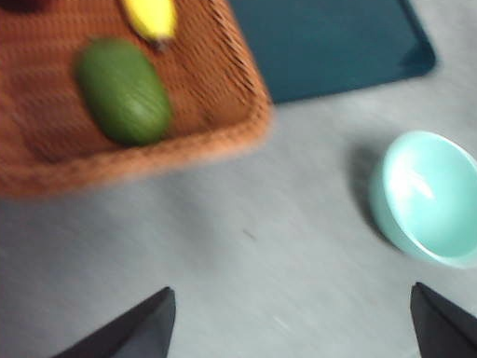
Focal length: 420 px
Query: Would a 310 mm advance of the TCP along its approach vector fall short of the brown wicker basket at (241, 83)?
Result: no
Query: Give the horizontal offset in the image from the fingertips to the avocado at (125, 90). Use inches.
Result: 4.4 in to the left
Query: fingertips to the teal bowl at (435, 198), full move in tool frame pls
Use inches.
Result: 5.7 in to the right, 3.3 in down, 12.0 in forward
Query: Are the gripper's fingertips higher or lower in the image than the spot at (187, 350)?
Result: higher
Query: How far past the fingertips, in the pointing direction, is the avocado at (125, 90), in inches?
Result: 7.0 in
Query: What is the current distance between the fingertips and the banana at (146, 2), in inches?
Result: 11.6 in
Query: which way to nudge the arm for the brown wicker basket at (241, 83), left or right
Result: left
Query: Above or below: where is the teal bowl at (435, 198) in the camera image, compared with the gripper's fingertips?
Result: above
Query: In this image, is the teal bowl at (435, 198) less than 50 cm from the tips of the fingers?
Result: yes
